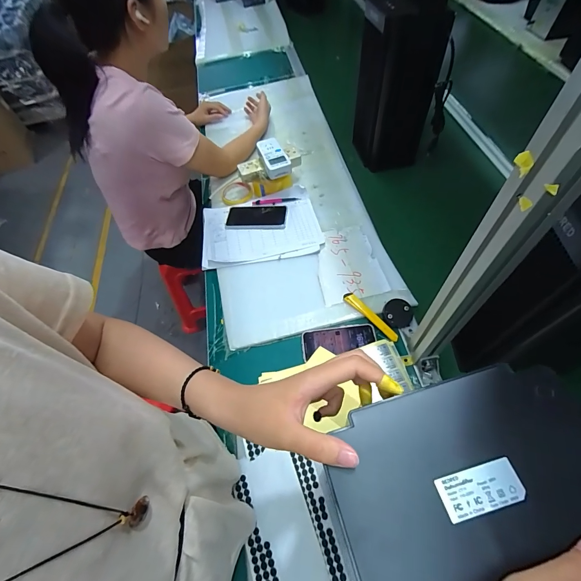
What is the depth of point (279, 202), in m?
0.859
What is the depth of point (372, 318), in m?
0.651
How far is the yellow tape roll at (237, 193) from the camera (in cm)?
88.8
